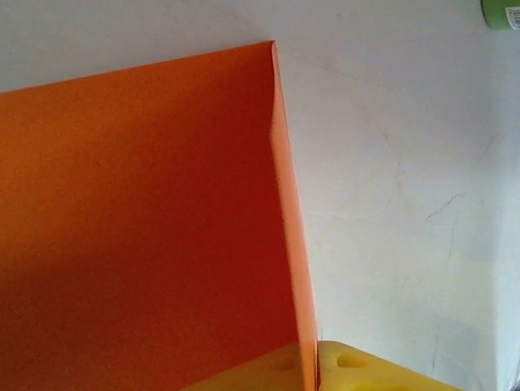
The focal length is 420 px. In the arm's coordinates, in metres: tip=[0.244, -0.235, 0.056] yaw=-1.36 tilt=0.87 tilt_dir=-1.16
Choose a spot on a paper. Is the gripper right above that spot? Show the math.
Paper: pixel (129, 228)
Going straight down, the gripper lands at: (218, 308)
Error right in the picture ~ -0.020 m
Error up in the picture ~ 0.029 m
Picture right, in the arm's axes = (cos(yaw), sin(yaw)) = (cos(-1.36), sin(-1.36)) = (0.209, -0.978)
Picture up, in the arm's axes = (-sin(yaw), cos(yaw)) = (0.978, 0.209)
Move = error right * picture right + error up * picture up = -0.020 * (0.209, -0.978) + 0.029 * (0.978, 0.209) = (0.024, 0.026) m
Target = tip + move = (0.244, -0.235) + (0.024, 0.026) = (0.268, -0.209) m
Distance to move = sqrt(0.024**2 + 0.026**2) = 0.035 m
Lined up (within 0.02 m)? 0.035 >= 0.02, so no
